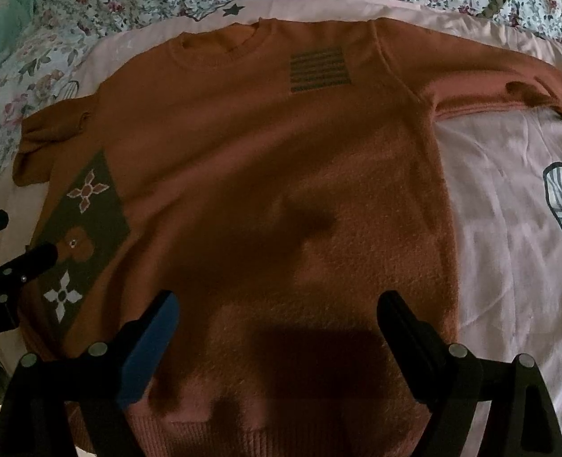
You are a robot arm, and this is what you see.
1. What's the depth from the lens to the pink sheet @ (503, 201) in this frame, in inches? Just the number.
6.9
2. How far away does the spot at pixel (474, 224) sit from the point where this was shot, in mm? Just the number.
173
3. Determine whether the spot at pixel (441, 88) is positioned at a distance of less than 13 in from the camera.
yes
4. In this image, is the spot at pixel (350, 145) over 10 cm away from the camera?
yes
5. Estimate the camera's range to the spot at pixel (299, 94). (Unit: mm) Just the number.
271
